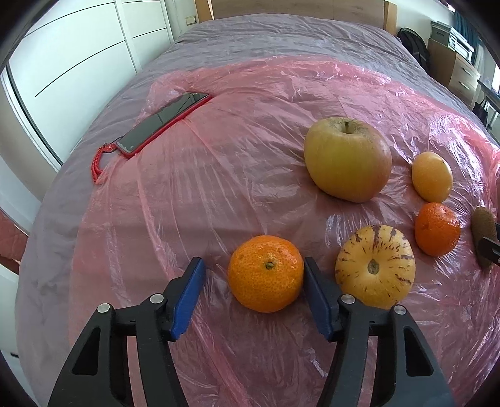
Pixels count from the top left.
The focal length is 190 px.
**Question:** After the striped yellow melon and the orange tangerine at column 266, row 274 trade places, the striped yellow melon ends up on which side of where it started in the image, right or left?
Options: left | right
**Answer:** left

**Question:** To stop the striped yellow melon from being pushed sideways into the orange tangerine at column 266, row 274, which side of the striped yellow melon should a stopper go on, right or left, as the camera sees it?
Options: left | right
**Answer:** left

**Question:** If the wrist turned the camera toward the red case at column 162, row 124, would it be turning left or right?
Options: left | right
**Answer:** left

